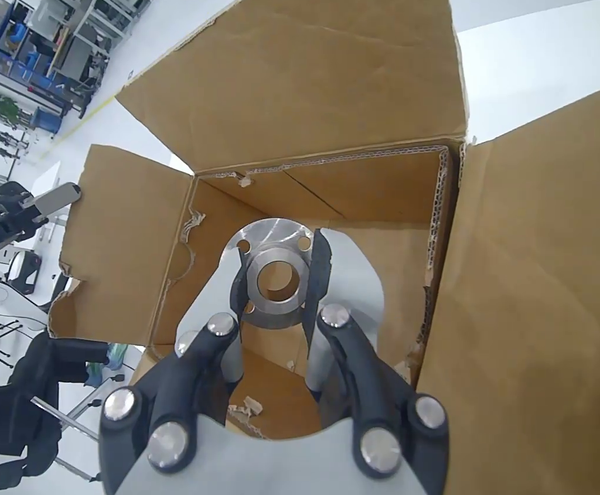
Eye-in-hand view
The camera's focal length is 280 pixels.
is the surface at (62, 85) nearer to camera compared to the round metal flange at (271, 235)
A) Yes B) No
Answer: B
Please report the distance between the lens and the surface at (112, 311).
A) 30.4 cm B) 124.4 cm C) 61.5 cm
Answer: A
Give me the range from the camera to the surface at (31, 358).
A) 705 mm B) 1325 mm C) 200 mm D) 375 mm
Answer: B
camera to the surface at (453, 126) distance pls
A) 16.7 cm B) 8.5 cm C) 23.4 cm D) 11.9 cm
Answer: A
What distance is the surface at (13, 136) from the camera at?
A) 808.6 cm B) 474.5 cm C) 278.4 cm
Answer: B
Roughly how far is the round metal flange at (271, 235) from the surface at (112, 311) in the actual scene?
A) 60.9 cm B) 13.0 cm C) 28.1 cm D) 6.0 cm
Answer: C
